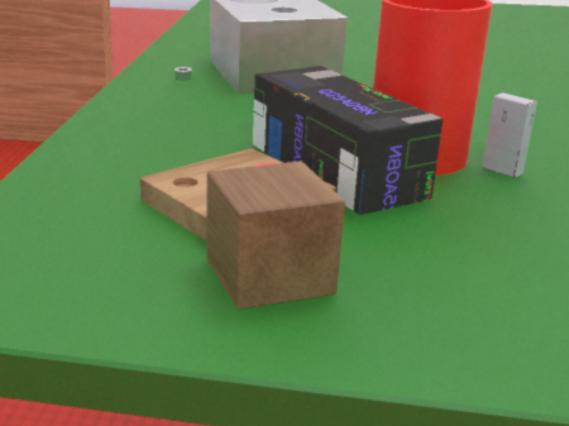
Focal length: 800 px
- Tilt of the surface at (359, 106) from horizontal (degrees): 0
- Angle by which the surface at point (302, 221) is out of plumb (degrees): 0
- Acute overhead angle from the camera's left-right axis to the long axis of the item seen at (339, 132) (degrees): 59
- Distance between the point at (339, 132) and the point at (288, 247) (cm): 14
